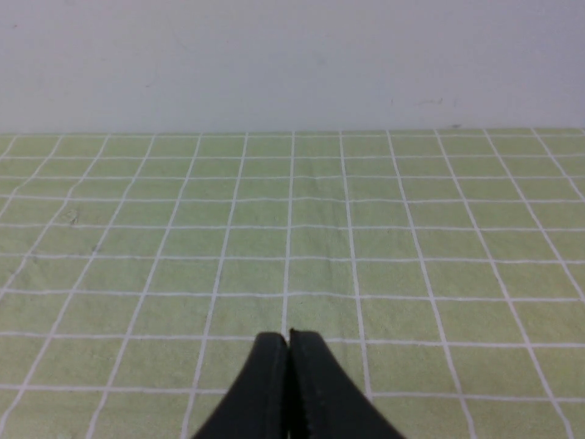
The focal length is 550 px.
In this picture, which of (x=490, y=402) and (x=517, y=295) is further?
(x=517, y=295)

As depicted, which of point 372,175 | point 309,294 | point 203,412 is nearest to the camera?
point 203,412

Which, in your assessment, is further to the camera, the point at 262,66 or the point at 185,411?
the point at 262,66

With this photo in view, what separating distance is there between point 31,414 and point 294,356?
284mm

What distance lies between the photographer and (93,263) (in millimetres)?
438

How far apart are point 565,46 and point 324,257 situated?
1.137ft

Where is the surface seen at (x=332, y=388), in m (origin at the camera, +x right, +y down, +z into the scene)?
(0.006, 0.027, 0.089)

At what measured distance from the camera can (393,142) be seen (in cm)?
60.5

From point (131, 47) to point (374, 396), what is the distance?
0.43 m

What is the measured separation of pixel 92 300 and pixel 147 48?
0.29 m

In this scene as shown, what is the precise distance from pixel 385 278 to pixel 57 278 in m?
0.25

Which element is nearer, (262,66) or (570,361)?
(570,361)

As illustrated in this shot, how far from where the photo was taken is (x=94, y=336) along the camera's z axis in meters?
0.37

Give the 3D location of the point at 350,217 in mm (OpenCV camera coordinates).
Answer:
(51, -2, 490)

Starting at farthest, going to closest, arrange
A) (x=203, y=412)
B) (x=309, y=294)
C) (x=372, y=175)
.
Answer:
1. (x=372, y=175)
2. (x=309, y=294)
3. (x=203, y=412)

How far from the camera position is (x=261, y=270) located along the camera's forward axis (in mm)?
431

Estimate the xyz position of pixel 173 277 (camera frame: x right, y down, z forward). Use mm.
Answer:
(-92, 45, 424)

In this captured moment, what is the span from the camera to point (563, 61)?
1.914 ft

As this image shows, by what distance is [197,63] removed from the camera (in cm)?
58.2

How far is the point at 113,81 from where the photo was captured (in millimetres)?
593

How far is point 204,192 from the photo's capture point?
1.722ft

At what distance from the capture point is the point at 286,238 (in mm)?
466
